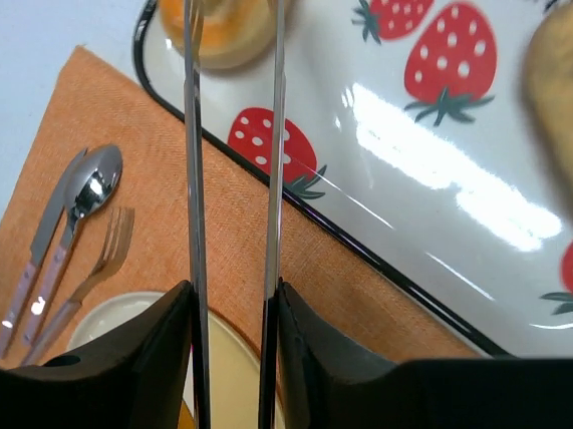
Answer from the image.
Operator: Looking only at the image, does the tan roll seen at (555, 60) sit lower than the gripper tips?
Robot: no
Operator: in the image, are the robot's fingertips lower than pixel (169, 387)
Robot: no
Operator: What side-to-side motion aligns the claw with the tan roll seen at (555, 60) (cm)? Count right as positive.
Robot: 14.0
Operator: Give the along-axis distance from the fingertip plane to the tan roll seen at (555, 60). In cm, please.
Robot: 9.3
